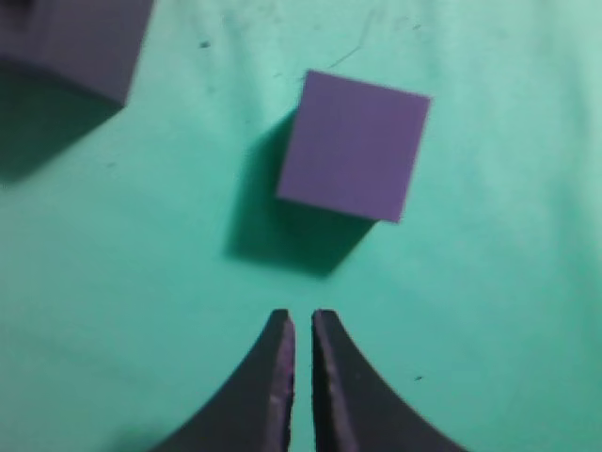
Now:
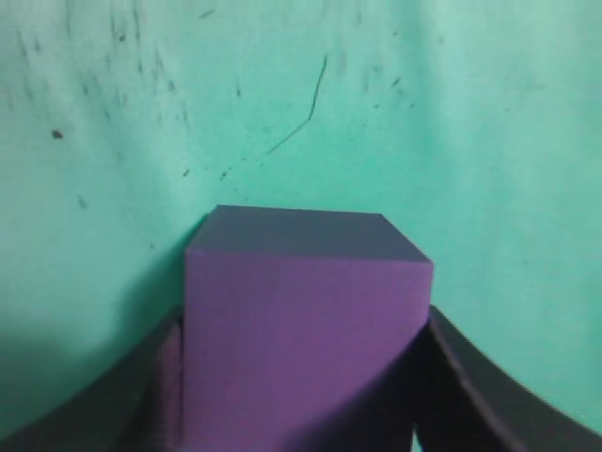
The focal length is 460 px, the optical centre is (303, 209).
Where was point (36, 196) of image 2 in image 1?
[184, 83]
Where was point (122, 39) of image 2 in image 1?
out of view
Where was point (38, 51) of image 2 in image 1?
out of view
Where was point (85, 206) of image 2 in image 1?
[213, 92]
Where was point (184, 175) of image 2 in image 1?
[276, 76]
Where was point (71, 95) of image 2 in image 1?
[216, 22]
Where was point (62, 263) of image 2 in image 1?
[192, 128]
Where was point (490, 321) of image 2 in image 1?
[476, 200]
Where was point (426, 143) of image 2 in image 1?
[433, 68]
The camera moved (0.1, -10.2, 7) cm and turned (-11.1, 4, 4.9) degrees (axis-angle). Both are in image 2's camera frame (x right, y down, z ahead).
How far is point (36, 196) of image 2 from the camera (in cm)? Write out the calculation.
In image 1: (184, 83)
Lens distortion: small
With the camera's turn undone = (184, 83) rotated by (11.1, -4, -4.9) degrees = (123, -10)
Disparity in y = -10 - 196 = -206 px
Pixels from centre = -10 - 209 = -219 px
Depth = (focal length × move down - pixels from centre × move ahead) / disparity = (460 × (-10.2) - (-219) × 7) / (-206) = (-4692 - (-1533)) / (-206) = -3159 / (-206) = 15.3 cm
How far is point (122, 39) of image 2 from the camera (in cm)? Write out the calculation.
In image 1: out of view, so can't triangulate
Depth ≈ 14.3 cm
